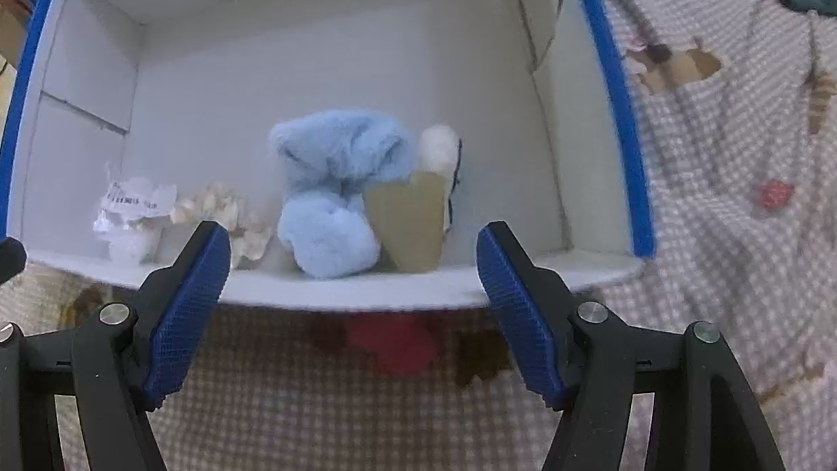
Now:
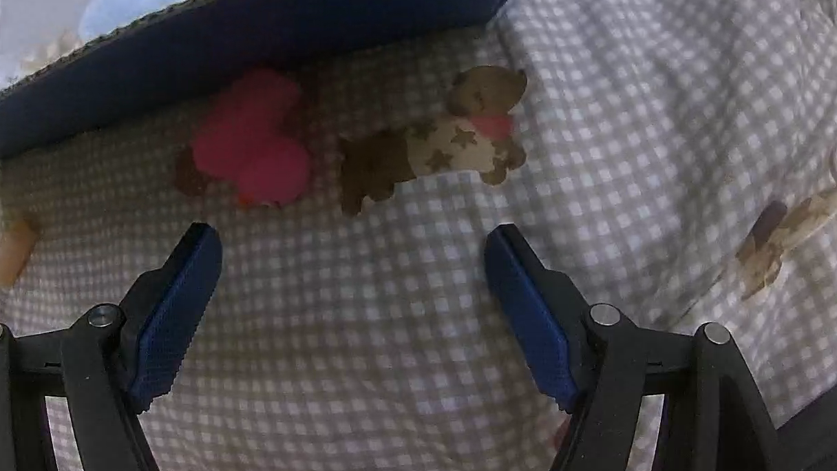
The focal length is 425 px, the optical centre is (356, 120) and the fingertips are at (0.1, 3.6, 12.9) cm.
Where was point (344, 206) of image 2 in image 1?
[456, 380]
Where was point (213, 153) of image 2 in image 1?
[367, 339]
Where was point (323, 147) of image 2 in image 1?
[444, 336]
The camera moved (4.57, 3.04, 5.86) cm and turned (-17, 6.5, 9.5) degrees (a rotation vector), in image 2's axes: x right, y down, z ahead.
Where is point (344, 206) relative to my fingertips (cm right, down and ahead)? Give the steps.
Same point in image 1: (456, 380)
Lens distortion: too large to triangulate
Depth ~ 14.3 cm
Right of the camera = (x - centre x) * depth / focal length = (344 - 356) * 14.3 / 425 = -0.4 cm
Down from the camera = (y - centre y) * depth / focal length = (206 - 120) * 14.3 / 425 = 2.9 cm
From the fingertips = (right, down, depth) - fingertips = (-0.4, 2.9, 14.3) - (0.1, 3.6, 12.9) = (-0.5, -0.7, 1.4) cm
Would the fingertips close on that exact spot? no
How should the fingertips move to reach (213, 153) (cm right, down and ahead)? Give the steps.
Same point in image 1: (367, 339)
Lens distortion: too large to triangulate
Depth ~ 14.3 cm
Right of the camera ~ -5.0 cm
Down from the camera ~ 1.2 cm
From the fingertips = (right, down, depth) - fingertips = (-5.0, 1.2, 14.3) - (0.1, 3.6, 12.9) = (-5.1, -2.4, 1.4) cm
Would the fingertips close on that exact spot? no
